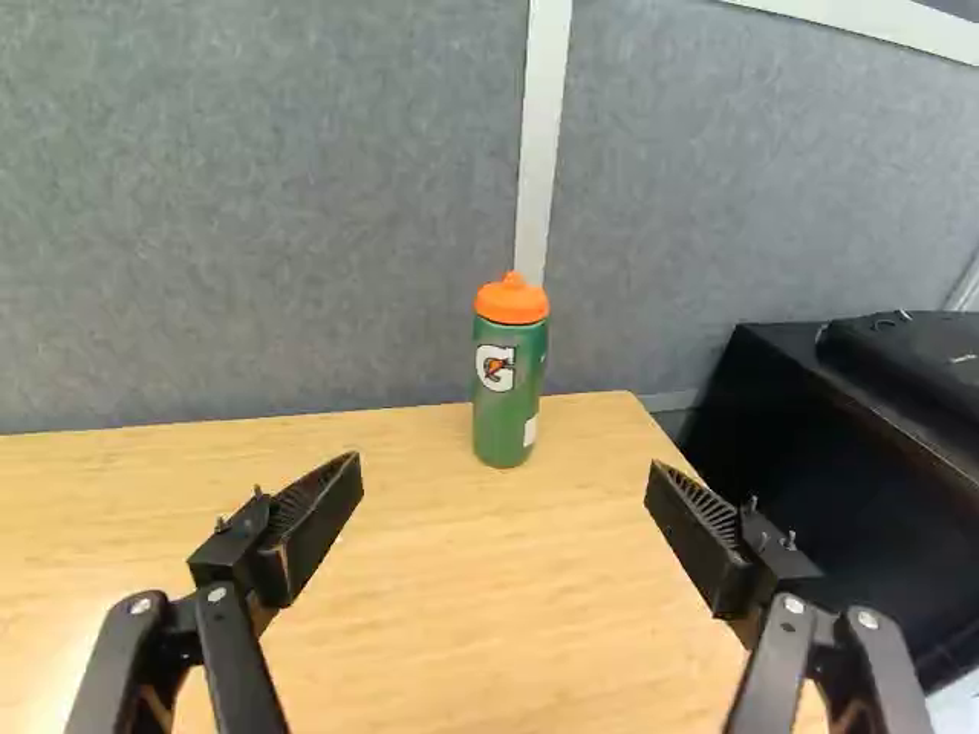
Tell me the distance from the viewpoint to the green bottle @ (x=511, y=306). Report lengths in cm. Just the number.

33.1

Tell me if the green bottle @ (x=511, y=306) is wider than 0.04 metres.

yes

